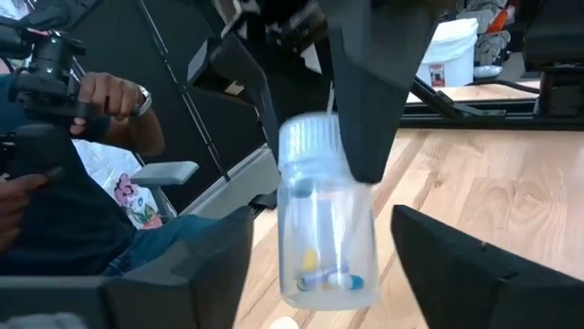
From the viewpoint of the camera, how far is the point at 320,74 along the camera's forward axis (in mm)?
156

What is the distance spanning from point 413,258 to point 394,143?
47.2 centimetres

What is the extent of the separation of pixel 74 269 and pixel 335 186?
0.688m

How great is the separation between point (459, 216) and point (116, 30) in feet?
6.546

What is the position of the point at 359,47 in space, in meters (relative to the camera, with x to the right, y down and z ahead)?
(0.021, -0.037, 0.091)

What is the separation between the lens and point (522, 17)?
9.092 feet

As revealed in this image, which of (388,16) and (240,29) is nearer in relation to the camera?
(388,16)

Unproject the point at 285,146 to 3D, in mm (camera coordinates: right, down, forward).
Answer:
(-3, -7, 104)

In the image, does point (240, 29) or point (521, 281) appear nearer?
point (521, 281)

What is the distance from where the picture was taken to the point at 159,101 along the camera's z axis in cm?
196.4

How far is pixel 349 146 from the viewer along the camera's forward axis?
0.307 feet

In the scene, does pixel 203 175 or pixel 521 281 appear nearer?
pixel 521 281

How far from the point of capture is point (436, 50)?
1.990m

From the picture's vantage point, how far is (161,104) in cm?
197.3

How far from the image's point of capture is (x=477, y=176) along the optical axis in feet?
1.297

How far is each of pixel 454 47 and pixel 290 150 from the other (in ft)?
7.420

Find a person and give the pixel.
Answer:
(82, 174)

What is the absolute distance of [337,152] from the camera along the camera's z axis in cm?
9.5
